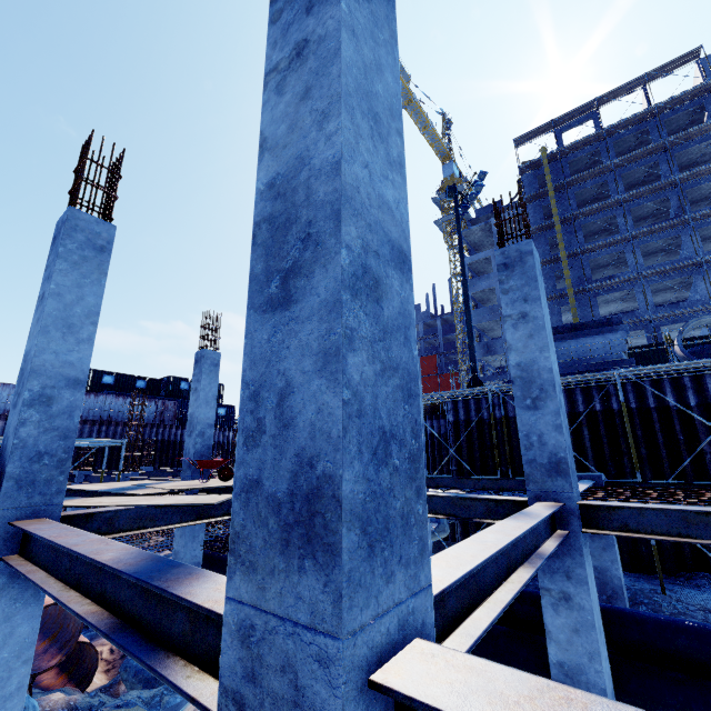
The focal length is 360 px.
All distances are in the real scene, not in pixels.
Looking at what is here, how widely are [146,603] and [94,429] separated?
29167 millimetres

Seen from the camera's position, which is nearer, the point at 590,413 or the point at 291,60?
the point at 291,60

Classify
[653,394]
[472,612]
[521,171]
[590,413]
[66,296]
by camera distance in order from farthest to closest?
[521,171] > [590,413] > [653,394] > [66,296] > [472,612]

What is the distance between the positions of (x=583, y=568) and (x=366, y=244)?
5377mm

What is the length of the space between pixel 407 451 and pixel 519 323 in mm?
4996

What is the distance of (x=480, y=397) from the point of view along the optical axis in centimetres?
1520

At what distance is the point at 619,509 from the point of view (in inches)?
188

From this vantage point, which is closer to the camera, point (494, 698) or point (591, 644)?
point (494, 698)

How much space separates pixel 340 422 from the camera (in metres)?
1.24

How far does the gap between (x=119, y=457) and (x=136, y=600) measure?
2952cm

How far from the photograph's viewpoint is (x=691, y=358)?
1187cm

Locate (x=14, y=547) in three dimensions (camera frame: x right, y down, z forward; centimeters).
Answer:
(-387, 218, 404)

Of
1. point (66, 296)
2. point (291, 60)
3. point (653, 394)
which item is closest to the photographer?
point (291, 60)

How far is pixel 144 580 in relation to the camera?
205 centimetres

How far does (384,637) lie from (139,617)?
6.34 feet

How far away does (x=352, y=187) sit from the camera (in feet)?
5.17

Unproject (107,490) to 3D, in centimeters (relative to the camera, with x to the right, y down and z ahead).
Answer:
(-533, 290, 763)

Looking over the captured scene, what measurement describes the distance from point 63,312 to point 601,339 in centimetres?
1861

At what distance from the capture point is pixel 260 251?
1.78 metres

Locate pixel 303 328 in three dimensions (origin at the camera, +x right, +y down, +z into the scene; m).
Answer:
(-0.21, -0.11, 1.46)

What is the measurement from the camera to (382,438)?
4.66 feet

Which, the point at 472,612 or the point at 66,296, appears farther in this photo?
the point at 66,296

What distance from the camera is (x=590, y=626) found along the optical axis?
4.50 m
